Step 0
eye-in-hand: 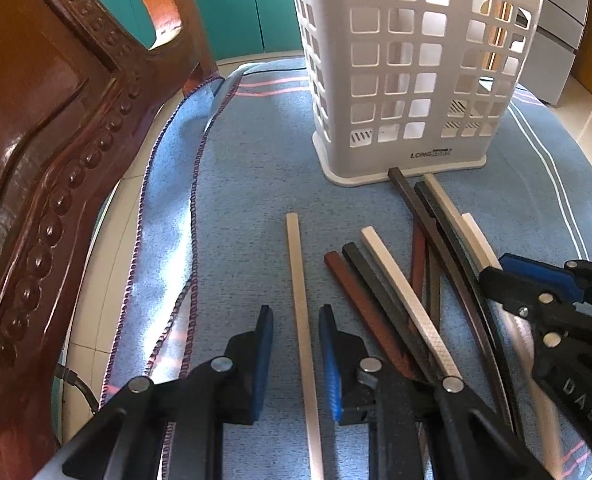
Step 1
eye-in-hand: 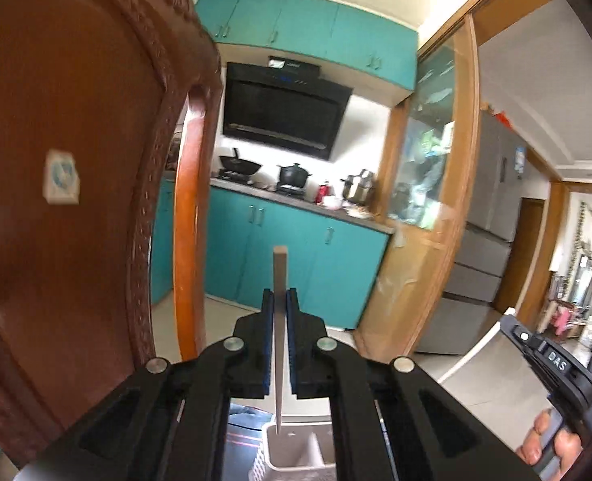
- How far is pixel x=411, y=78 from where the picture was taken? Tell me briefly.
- Roughly 1376 mm.
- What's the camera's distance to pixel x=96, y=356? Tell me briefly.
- Approximately 113 mm.
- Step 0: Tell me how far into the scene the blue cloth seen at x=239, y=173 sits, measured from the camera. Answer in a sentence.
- It's 175 mm away.
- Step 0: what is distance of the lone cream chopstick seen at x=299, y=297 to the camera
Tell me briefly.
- Estimated at 134 mm.
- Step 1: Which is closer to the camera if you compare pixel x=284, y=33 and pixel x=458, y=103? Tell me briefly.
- Pixel x=458, y=103, I think.
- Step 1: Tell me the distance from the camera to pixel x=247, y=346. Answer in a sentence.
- It's about 86 mm away.
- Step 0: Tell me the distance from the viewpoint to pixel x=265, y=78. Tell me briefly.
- Maybe 231 mm.
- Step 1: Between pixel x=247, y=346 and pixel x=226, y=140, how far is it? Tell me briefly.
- 1954 mm
